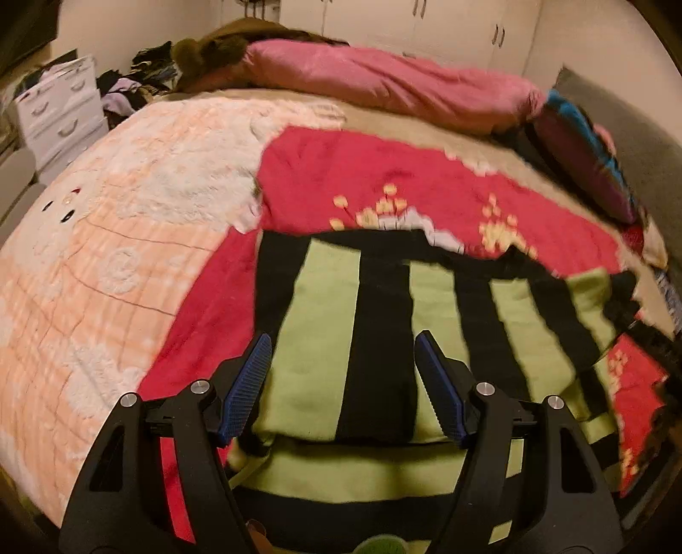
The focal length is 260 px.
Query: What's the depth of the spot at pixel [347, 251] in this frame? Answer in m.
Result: I'd say 0.223 metres.
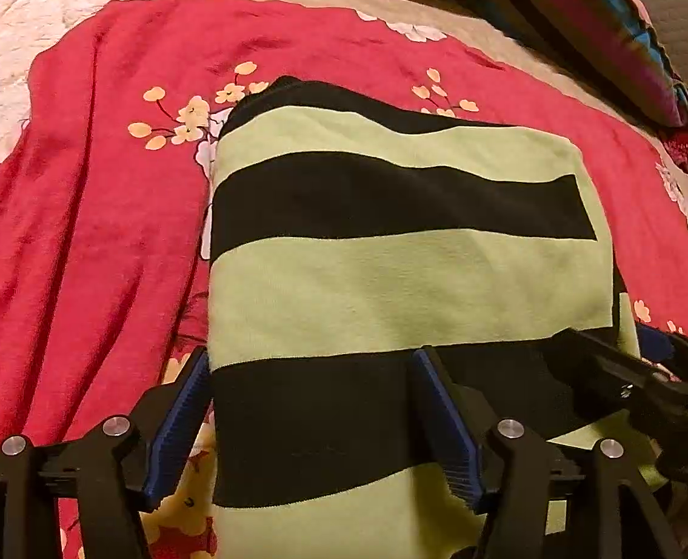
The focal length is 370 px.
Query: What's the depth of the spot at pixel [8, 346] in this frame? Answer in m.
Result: I'd say 0.112 metres.
